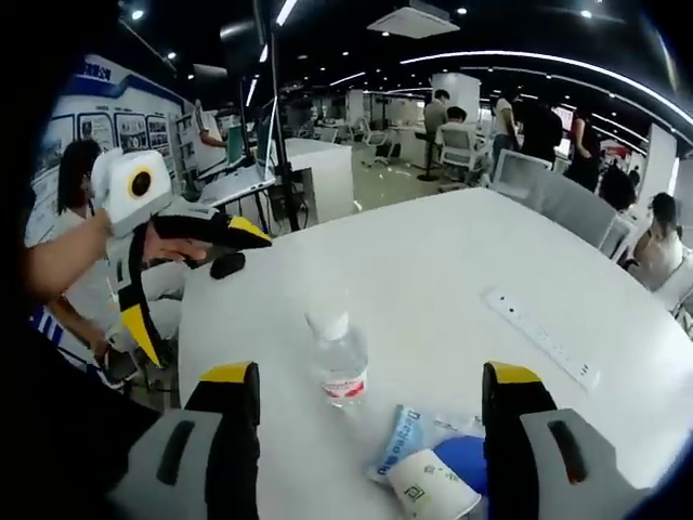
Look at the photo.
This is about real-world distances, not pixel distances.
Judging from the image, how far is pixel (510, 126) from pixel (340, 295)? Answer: ~244.7 cm.
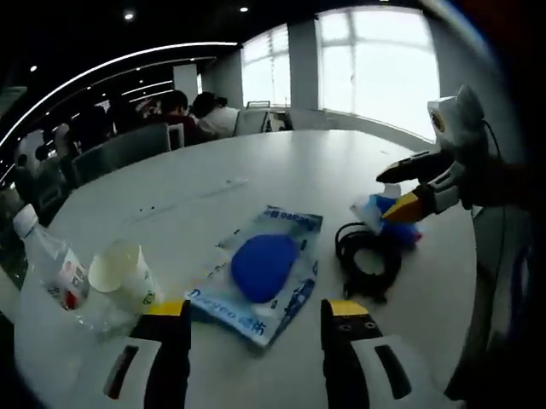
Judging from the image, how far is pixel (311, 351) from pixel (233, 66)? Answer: ~467.0 cm.
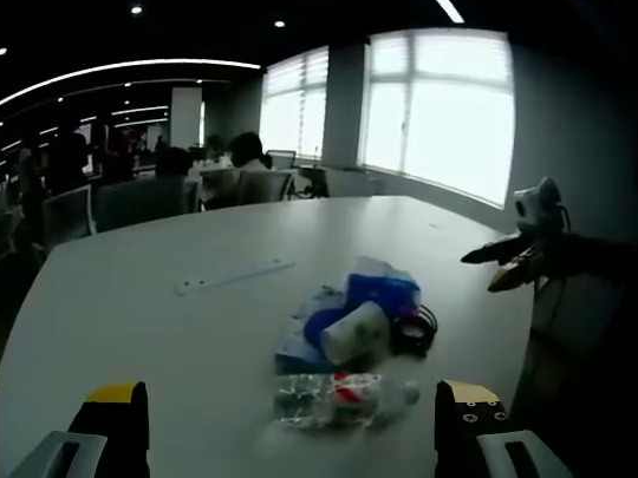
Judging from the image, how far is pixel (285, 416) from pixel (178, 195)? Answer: ~108.8 cm.
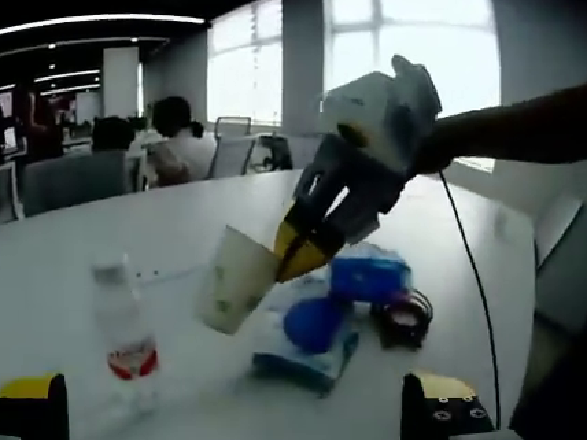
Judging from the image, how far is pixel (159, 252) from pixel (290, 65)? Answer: ~294.2 cm.
